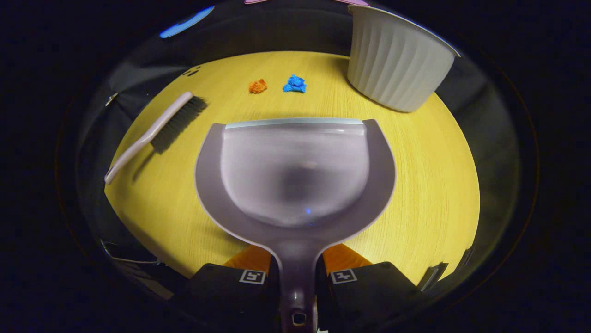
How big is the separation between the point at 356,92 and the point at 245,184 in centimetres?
28.4

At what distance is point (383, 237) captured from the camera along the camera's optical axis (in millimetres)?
145

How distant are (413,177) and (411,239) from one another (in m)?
0.105

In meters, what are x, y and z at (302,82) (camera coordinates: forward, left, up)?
(0.244, -0.012, 0.195)

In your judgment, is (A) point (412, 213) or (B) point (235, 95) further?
(B) point (235, 95)

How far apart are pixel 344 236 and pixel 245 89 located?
34.9 centimetres

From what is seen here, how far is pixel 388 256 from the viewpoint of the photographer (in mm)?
134

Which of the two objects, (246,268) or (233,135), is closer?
(246,268)

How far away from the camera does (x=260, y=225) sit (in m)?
0.139

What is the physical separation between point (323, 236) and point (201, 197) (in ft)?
0.385

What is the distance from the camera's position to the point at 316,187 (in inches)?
6.32

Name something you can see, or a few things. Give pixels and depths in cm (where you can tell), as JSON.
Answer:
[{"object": "crumpled blue scrap", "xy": [294, 83], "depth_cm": 24.0}, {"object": "yellow wood-grain desktop", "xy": [415, 185], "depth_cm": 16.9}, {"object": "pale ribbed plastic bin", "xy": [397, 60]}, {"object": "grey plastic dustpan", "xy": [295, 180], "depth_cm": 16.4}, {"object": "crumpled orange scrap", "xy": [258, 86], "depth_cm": 25.0}]

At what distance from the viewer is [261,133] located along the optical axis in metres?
0.173

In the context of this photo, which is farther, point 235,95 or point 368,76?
point 235,95

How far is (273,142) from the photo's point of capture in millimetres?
173

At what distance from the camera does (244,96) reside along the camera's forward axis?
25.7 cm

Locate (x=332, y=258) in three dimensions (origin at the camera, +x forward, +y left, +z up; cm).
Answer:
(8.8, -2.6, -7.3)

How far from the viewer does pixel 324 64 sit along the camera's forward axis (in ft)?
0.990
